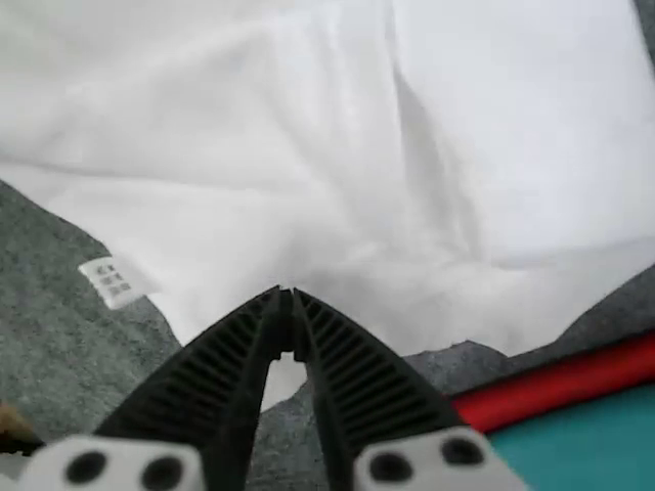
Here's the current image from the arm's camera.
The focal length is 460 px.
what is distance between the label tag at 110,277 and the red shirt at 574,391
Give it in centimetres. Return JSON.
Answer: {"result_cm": 17.1}
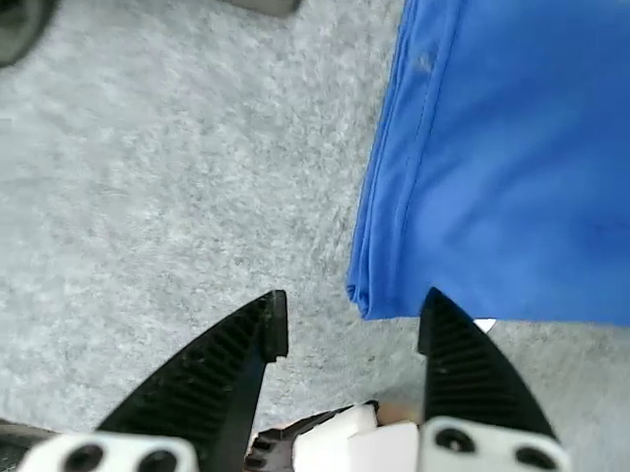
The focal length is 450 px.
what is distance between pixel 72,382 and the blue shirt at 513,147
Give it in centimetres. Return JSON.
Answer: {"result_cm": 26.6}
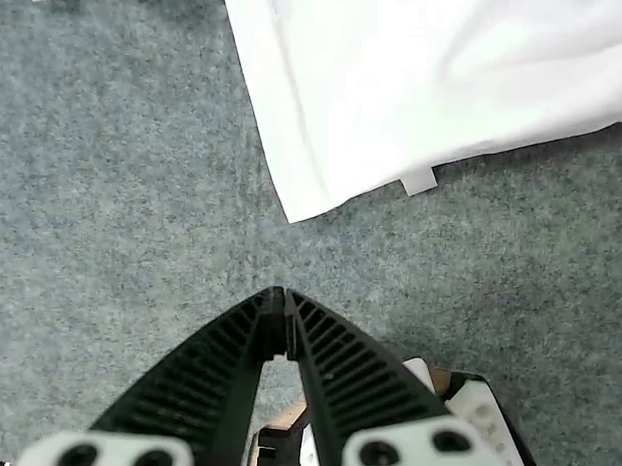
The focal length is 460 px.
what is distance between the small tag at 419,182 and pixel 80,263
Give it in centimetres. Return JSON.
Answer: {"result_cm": 17.5}
